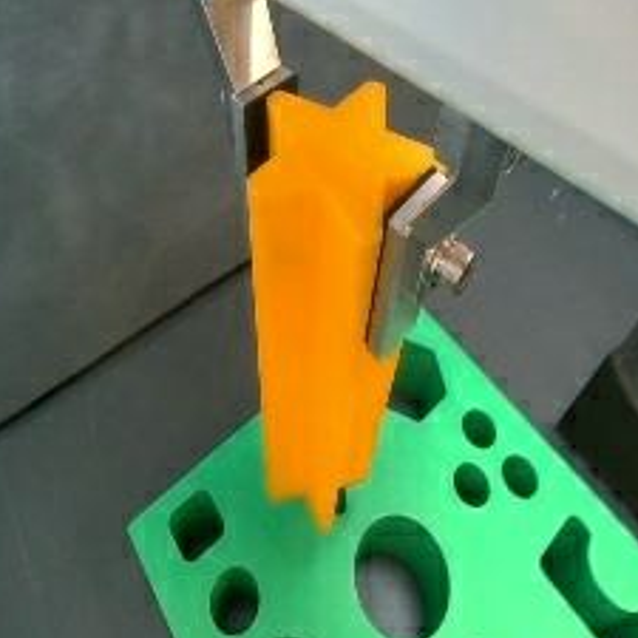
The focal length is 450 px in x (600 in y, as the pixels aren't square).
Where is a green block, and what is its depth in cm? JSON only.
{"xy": [540, 602], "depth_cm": 23.8}
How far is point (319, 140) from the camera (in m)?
0.127
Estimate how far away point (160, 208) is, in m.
0.370
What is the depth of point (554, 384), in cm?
36.5
